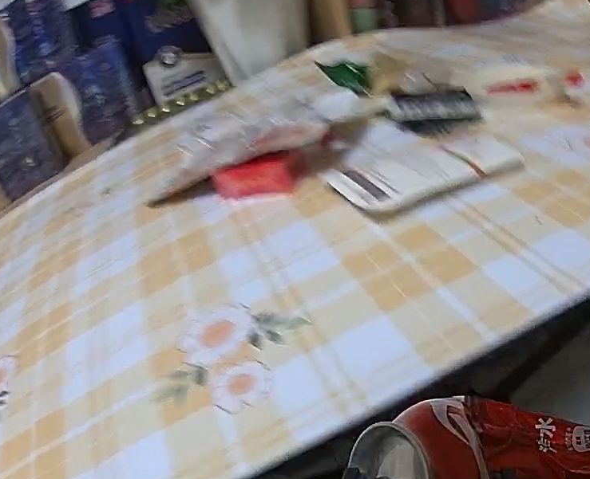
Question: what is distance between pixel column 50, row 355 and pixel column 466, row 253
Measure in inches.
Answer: 9.5 inches

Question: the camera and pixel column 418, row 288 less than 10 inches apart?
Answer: yes

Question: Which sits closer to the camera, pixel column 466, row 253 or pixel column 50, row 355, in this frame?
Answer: pixel column 466, row 253

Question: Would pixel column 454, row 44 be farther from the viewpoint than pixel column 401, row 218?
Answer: yes

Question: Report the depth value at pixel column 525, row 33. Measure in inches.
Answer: 24.2 inches

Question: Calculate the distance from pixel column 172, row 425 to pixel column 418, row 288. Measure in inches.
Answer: 4.8 inches

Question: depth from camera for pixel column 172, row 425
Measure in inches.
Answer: 7.4 inches

